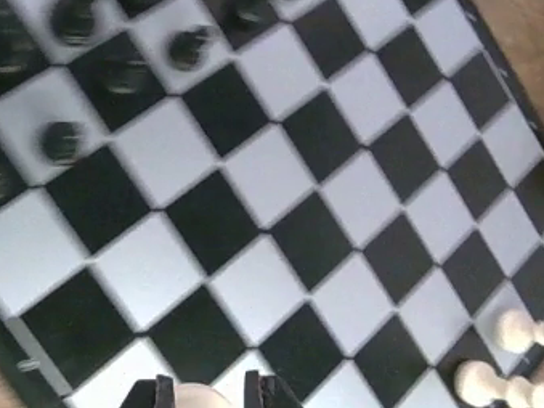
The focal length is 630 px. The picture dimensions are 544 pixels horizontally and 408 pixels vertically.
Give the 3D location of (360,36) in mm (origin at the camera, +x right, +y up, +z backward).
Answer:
(39, 76, -286)

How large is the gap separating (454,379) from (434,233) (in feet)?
0.21

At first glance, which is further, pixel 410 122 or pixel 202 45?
pixel 410 122

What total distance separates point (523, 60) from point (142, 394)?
0.34 m

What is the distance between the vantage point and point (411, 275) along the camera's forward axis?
0.938ft

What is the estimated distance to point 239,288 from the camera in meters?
0.24

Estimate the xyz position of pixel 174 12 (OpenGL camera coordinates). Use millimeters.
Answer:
(-38, 75, -241)

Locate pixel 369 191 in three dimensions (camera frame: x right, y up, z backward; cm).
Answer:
(4.2, 0.5, -27.9)

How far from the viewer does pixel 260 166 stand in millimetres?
254

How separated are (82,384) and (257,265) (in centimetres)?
7.9

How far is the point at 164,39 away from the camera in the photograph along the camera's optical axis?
0.781ft

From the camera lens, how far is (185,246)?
23.4 centimetres

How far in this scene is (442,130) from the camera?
0.30 metres

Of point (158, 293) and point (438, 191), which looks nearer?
point (158, 293)

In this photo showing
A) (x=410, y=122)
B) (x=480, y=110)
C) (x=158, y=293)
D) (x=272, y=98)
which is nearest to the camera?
(x=158, y=293)

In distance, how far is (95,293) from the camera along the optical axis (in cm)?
21.6

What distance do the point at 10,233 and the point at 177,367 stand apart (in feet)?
0.25

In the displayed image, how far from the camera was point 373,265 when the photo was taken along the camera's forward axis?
27.6cm

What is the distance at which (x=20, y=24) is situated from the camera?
0.691ft

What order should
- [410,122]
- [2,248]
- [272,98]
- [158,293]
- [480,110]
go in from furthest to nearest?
[480,110] → [410,122] → [272,98] → [158,293] → [2,248]

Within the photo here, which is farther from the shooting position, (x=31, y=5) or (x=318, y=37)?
(x=318, y=37)

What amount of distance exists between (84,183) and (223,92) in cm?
6.8
